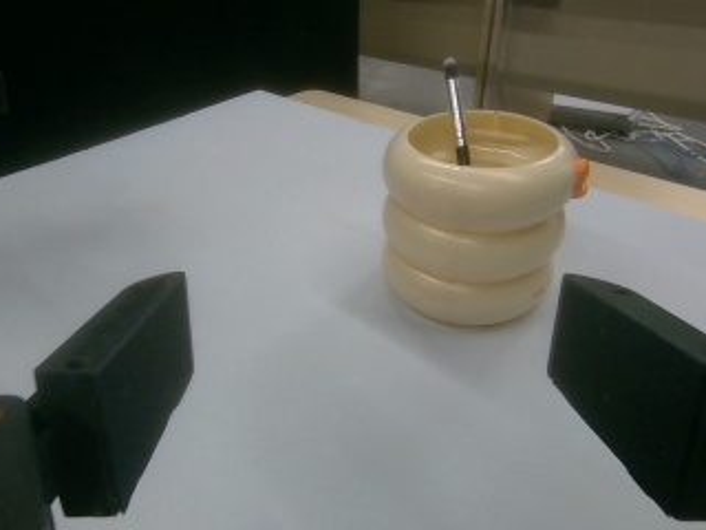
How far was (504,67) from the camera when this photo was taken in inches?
63.44

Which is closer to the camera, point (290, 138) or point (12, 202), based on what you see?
point (12, 202)

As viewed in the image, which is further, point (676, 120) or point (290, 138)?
point (676, 120)

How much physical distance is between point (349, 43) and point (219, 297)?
116.4 cm

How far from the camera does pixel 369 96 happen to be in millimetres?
2419

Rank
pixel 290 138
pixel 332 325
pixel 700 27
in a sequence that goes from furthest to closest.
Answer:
pixel 700 27, pixel 290 138, pixel 332 325

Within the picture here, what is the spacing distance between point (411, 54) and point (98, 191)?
5.188ft

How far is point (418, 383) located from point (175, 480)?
0.126 metres

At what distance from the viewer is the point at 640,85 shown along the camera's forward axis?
1.392 metres

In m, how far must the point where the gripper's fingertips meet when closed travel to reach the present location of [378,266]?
0.219

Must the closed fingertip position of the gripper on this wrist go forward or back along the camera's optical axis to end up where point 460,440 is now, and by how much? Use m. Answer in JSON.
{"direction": "forward", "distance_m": 0.112}

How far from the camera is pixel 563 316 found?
0.096 metres

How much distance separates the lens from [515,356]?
264 mm

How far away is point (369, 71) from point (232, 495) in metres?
2.620

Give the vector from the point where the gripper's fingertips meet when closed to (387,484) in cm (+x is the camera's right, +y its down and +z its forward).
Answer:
(1.2, 8.7, 9.5)

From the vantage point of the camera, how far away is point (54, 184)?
1.458ft

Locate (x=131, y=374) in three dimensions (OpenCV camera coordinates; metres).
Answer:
(-0.033, 0.016, 0.070)

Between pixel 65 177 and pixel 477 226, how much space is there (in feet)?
1.359

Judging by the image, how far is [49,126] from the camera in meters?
0.764

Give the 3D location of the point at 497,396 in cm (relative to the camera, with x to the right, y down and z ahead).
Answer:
(7.2, 6.6, 24.4)

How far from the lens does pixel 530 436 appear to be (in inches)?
8.89

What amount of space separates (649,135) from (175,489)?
7.568 feet

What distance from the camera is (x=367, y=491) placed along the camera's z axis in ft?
0.676

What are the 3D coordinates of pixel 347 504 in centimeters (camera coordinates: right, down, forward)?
(-0.3, 10.1, 20.2)

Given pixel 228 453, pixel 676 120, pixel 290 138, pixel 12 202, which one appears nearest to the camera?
pixel 228 453

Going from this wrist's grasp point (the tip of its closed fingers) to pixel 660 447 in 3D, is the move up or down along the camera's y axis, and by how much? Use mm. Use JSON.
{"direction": "down", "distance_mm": 19}
